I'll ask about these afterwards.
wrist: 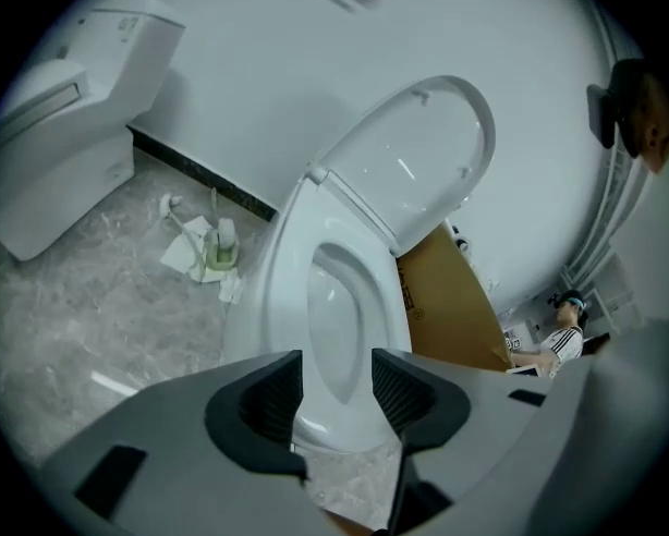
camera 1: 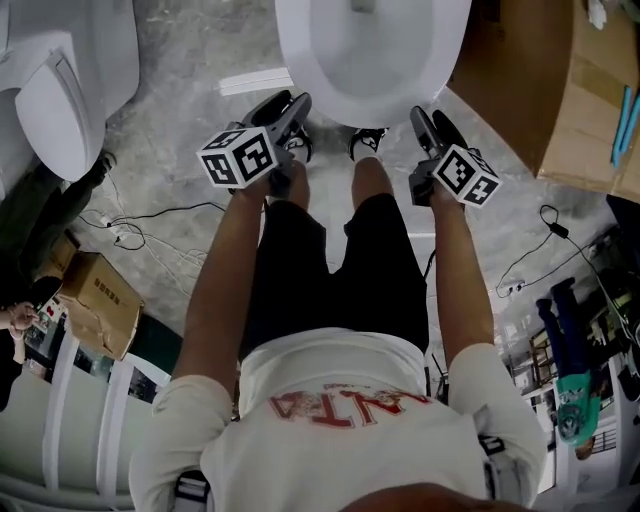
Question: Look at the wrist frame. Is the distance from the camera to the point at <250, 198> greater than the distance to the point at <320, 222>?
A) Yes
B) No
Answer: A)

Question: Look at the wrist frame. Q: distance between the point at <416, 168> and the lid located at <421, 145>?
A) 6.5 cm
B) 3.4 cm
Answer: A)

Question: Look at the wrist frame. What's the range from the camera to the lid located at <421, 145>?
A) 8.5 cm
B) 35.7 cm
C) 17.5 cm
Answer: B)

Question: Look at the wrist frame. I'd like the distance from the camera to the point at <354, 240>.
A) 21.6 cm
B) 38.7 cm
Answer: B)

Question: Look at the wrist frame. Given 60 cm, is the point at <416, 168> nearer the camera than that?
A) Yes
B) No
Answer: A)

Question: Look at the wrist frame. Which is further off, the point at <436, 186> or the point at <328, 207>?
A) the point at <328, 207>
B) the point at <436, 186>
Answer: B)

